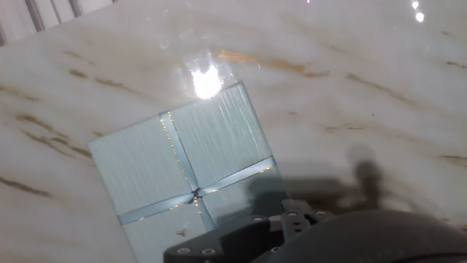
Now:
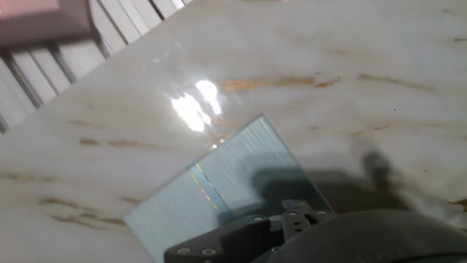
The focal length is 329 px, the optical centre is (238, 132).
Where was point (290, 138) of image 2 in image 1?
[268, 118]
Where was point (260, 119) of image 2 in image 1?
[239, 86]
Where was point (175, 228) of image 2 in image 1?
[134, 166]
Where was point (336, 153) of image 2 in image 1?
[307, 142]
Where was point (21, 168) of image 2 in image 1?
[9, 83]
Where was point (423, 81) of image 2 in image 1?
[408, 95]
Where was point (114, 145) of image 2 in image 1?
[100, 82]
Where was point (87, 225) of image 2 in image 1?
[57, 151]
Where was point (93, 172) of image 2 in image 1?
[75, 104]
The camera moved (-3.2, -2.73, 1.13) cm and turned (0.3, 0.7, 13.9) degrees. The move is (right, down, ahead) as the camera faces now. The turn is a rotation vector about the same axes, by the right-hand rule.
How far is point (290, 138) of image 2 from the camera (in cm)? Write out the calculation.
Same point in image 1: (268, 118)
Lens distortion: small
With the camera's turn undone = (268, 118) rotated by (-0.3, -0.7, -13.9) degrees = (260, 113)
Shift in x = 260 − 290 = -30 px
Pixels from centre = 260 − 238 = 22 px
Depth = (focal length × move right − pixels from centre × move ahead) / shift = (329 × (-3.2) − 22 × 1.13) / (-30) = (-1052.8 − 24.86) / (-30) = -1077.66 / (-30) = 35.9 cm
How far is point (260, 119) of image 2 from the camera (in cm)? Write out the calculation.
Same point in image 1: (239, 86)
Lens distortion: small
With the camera's turn undone = (239, 86) rotated by (-0.3, -0.7, -13.9) degrees = (224, 89)
Shift in x = 224 − 260 = -36 px
Pixels from centre = 224 − 238 = -14 px
Depth = (focal length × move right − pixels from centre × move ahead) / shift = (329 × (-3.2) − (-14) × 1.13) / (-36) = (-1052.8 − (-15.82)) / (-36) = -1036.98 / (-36) = 28.8 cm
